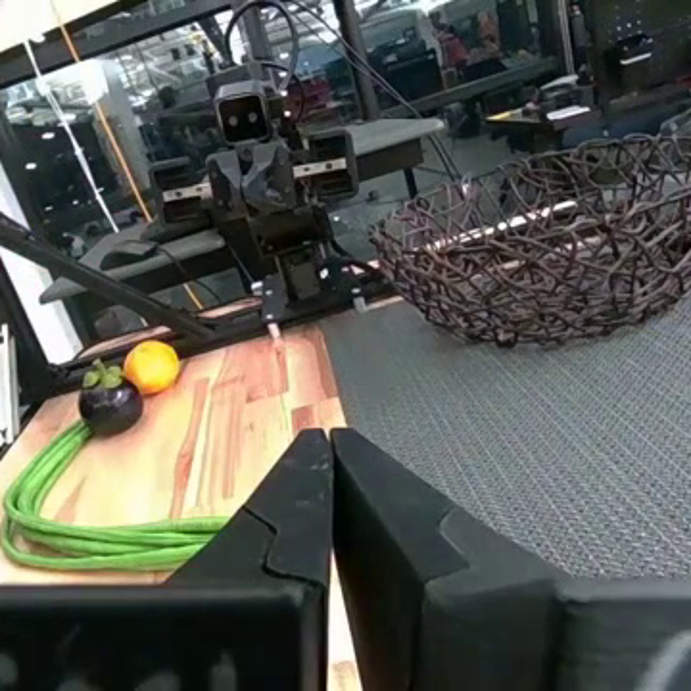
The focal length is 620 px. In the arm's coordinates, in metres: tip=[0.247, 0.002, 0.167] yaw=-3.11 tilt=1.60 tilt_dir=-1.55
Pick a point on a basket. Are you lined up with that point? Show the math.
Basket: at (553, 250)
Spot straight below the gripper: below the picture
Offset right in the picture ≈ 0.174 m
Offset up in the picture ≈ 0.348 m
Picture right, in the arm's axes = (cos(yaw), sin(yaw)) = (cos(-3.11), sin(-3.11)) = (-1.000, -0.032)
Picture up, in the arm's axes = (-sin(yaw), cos(yaw)) = (0.032, -1.000)
Move = offset right · picture right + offset up · picture up = 0.174 · (-1.000, -0.032) + 0.348 · (0.032, -1.000) = (-0.163, -0.354) m
Goal = tip + move = (0.247, 0.002) + (-0.163, -0.354) = (0.084, -0.352) m
Length of the move = √((-0.163)² + (-0.354)²) = 0.390 m
Lined up (within 0.02 m)? 0.390 ≥ 0.02, so no
